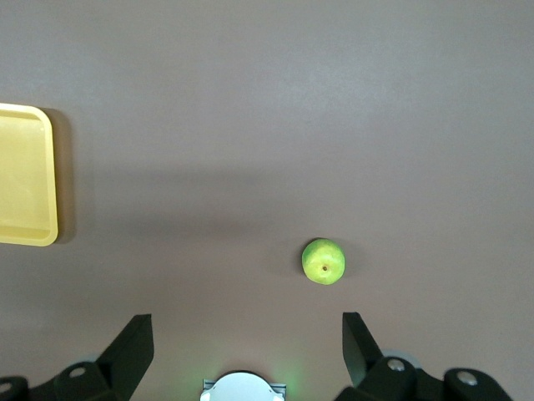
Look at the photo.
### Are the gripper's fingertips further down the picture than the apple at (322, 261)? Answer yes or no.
Yes.

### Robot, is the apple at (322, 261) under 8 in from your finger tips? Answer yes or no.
No.

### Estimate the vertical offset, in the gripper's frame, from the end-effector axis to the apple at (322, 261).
Down 3.8 in.

